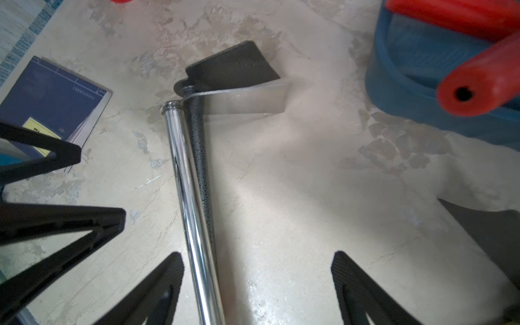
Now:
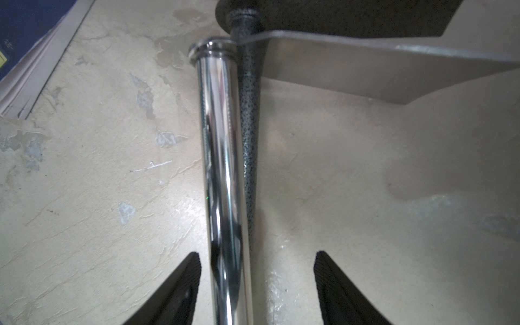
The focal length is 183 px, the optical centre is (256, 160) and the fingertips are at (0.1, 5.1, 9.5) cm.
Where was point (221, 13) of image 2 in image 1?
[177, 89]
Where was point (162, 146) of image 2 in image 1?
[154, 168]
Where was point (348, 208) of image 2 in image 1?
[266, 175]
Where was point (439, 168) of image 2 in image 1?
[308, 140]
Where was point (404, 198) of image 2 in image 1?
[295, 161]
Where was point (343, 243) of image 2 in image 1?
[267, 197]
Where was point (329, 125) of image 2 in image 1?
[247, 132]
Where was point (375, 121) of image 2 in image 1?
[270, 124]
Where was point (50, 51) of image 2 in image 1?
[85, 129]
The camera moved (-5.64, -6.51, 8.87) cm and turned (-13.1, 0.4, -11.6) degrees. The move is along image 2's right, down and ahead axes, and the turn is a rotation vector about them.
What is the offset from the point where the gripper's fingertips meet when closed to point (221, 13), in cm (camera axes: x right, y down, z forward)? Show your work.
Same point in image 1: (177, 89)
Lens distortion: small
Without the rotation = (177, 89) rotated by (13.1, -0.4, 11.6) degrees = (187, 17)
Shift in x = 187 - 221 = -34 px
Pixels from centre = 187 - 256 = -69 px
Depth = (focal length · move right - pixels from centre · move ahead) / shift = (183 · (-5.64) - (-69) · 8.87) / (-34) = (-1032.12 - (-612.03)) / (-34) = -420.09 / (-34) = 12.4 cm
Right of the camera ≈ -2.4 cm
Down from the camera ≈ -9.3 cm
Offset = (right, down, depth) - fingertips = (-2.4, -9.3, 12.4) - (0.1, 5.1, 9.5) = (-2.5, -14.4, 2.9) cm
Is that point where the fingertips would close? no
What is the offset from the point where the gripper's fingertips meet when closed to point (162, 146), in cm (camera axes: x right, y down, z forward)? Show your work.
Same point in image 1: (154, 168)
Lens distortion: small
Without the rotation = (154, 168) rotated by (13.1, -0.4, 11.6) degrees = (154, 104)
Shift in y = 104 - 146 = -42 px
Pixels from centre = 104 - 160 = -56 px
Depth = (focal length · move down - pixels from centre · move ahead) / shift = (183 · (-6.51) - (-56) · 8.87) / (-42) = (-1191.33 - (-496.72)) / (-42) = -694.61 / (-42) = 16.5 cm
Right of the camera = (x - centre x) · depth / focal length = (162 - 256) · 16.5 / 183 = -8.5 cm
Down from the camera = (y - centre y) · depth / focal length = (146 - 160) · 16.5 / 183 = -1.3 cm
Offset = (right, down, depth) - fingertips = (-8.5, -1.3, 16.5) - (0.1, 5.1, 9.5) = (-8.6, -6.4, 7.0) cm
Is that point where the fingertips would close? no
